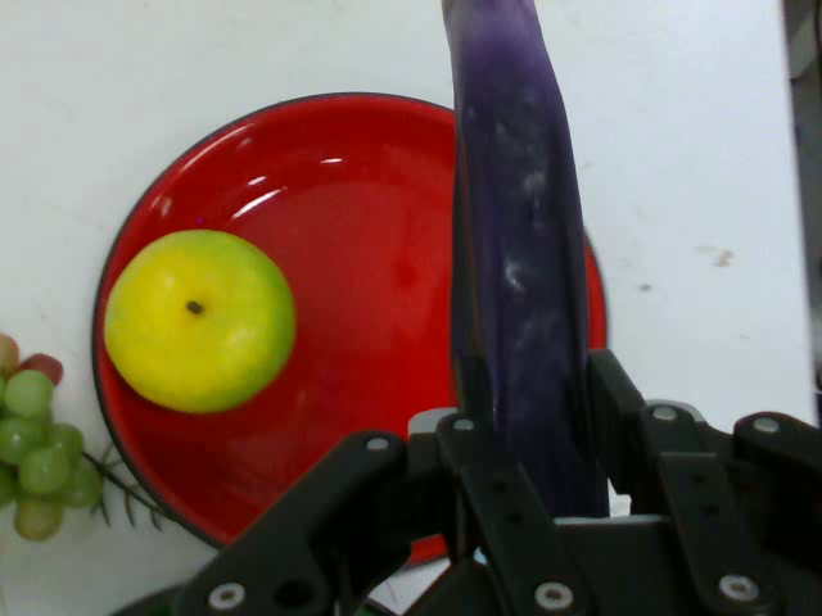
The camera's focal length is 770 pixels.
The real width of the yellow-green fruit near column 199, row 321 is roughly 7.9 centimeters.
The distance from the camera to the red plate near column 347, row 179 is 41.8 centimeters.
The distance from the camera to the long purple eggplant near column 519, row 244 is 19.1 centimeters.
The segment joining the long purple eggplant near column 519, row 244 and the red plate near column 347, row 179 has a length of 24.1 centimeters.
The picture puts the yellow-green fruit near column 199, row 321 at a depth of 32.7 centimeters.
